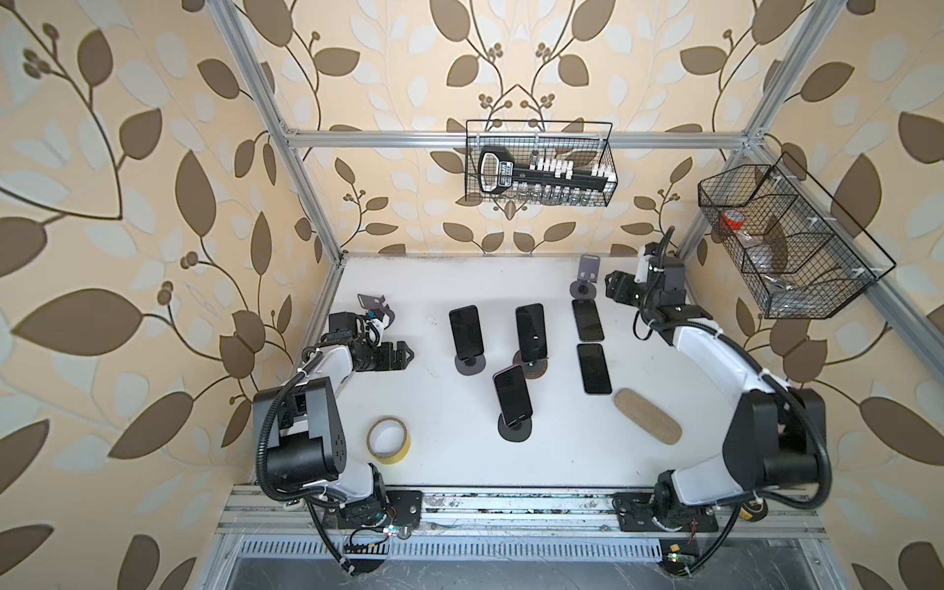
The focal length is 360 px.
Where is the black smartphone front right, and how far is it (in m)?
(588, 321), 1.058 m
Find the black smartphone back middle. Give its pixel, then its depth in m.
(529, 317), 0.880 m
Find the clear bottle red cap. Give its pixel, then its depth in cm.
(731, 221), 89.4 cm
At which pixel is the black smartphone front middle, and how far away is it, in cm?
(512, 393), 78.4 cm
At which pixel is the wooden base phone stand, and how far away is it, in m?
(534, 369), 0.964 m
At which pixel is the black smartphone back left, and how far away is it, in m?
(466, 320), 0.875 m
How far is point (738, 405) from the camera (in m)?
0.463
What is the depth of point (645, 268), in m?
0.699
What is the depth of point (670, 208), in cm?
110.4
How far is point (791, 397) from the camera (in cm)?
43.6
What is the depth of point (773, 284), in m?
0.736
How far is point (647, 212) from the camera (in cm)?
111.6
